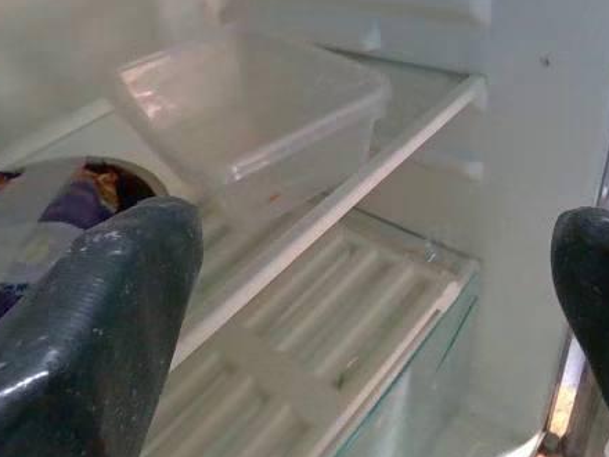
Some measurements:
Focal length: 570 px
<question>Is the distance from the camera to the spot at pixel 115,297 smaller than the distance from the camera to the spot at pixel 576,168?
1: No
2: Yes</question>
<answer>2</answer>
<question>distance camera the spot at pixel 104,393
1: 31 cm
2: 7 cm
3: 14 cm</question>
<answer>2</answer>
<question>From this vantage point, how far off is the spot at pixel 151,150?
1: 73 cm
2: 29 cm
3: 46 cm
4: 117 cm</question>
<answer>2</answer>
<question>The spot at pixel 7,83 vs the spot at pixel 141,266, which is nearer the lens?
1: the spot at pixel 141,266
2: the spot at pixel 7,83</question>
<answer>1</answer>
<question>Let me know the depth of the spot at pixel 226,359.
1: 20 cm
2: 44 cm</question>
<answer>2</answer>
<question>Taking depth into account, what's the distance between the spot at pixel 576,168 and the spot at pixel 141,266?
1: 18 cm
2: 37 cm</question>
<answer>2</answer>
